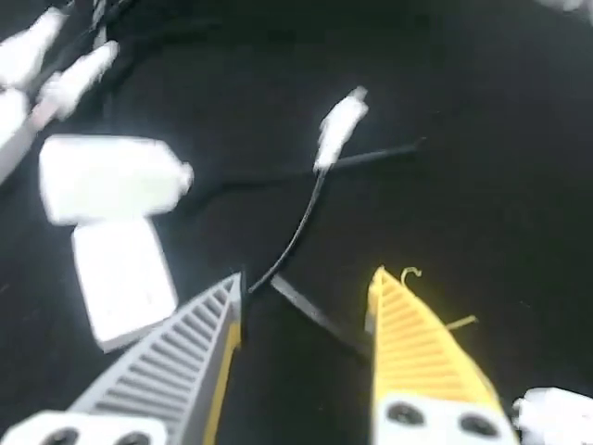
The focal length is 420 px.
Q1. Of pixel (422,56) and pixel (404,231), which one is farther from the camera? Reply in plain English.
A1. Pixel (422,56) sits farther back.

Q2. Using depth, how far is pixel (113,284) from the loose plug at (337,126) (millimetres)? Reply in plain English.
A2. The distance is about 144mm.

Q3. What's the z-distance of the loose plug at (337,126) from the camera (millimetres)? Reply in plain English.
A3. I'd estimate 239mm.

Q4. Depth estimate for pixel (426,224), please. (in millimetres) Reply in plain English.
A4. The camera is 243mm from pixel (426,224).

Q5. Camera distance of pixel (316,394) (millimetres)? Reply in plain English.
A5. Pixel (316,394) sits about 186mm away.

